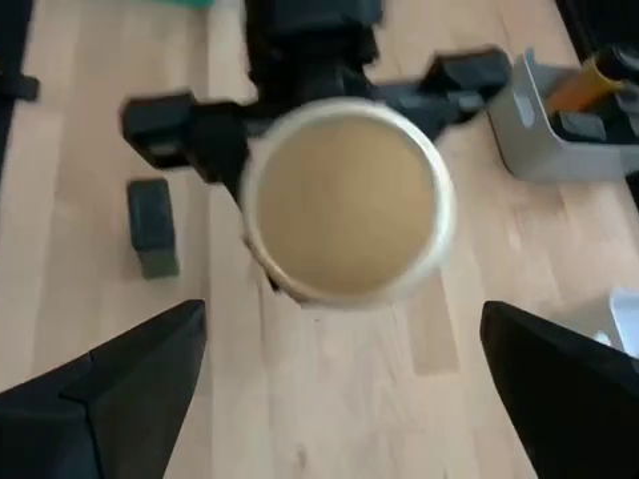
The depth of the spot at pixel x=366, y=335 is 0.41 metres.
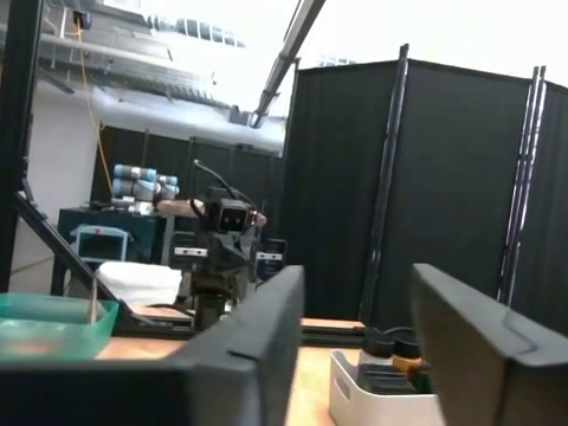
The depth of the spot at pixel x=554, y=113 is 1.38 metres.
